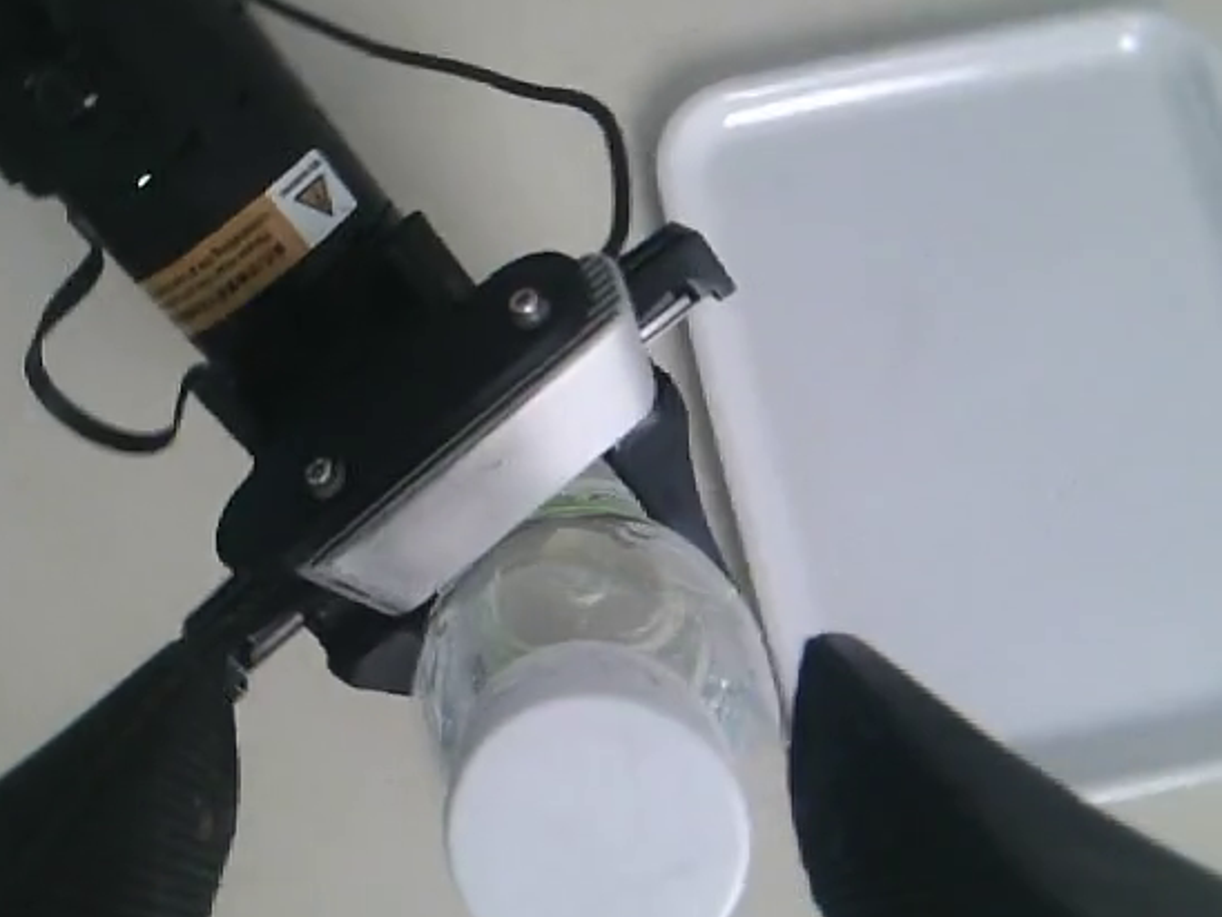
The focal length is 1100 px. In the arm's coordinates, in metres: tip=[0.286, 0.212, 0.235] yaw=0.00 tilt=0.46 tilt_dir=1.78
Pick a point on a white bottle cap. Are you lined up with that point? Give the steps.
White bottle cap: at (594, 824)
Going straight down, the gripper lands at: (531, 689)
Error right in the image ≈ 0.008 m
Error up in the image ≈ -0.016 m
Image right, in the arm's axes = (cos(yaw), sin(yaw)) = (cos(0.00), sin(0.00)) = (1.000, 0.000)
Image up, in the arm's axes = (-sin(yaw), cos(yaw)) = (0.000, 1.000)
Move = error right × image right + error up × image up = 0.008 × (1.000, 0.000) + (-0.016) × (0.000, 1.000) = (0.008, -0.016) m
Target = tip + move = (0.286, 0.212) + (0.008, -0.016) = (0.294, 0.196) m
Distance to move = √(0.008² + (-0.016)²) = 0.018 m
Lined up (within 0.02 m)? 0.018 < 0.02, so yes
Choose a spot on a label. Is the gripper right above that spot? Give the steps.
Label: at (308, 204)
Going straight down, the gripper lands at: (531, 689)
Error right in the image ≈ -0.052 m
Error up in the image ≈ 0.086 m
Image right, in the arm's axes = (cos(yaw), sin(yaw)) = (cos(0.00), sin(0.00)) = (1.000, 0.000)
Image up, in the arm's axes = (-sin(yaw), cos(yaw)) = (0.000, 1.000)
Move = error right × image right + error up × image up = -0.052 × (1.000, 0.000) + 0.086 × (0.000, 1.000) = (-0.052, 0.086) m
Target = tip + move = (0.286, 0.212) + (-0.052, 0.086) = (0.234, 0.298) m
Distance to move = √((-0.052)² + 0.086²) = 0.100 m
Lined up (within 0.02 m)? 0.100 ≥ 0.02, so no
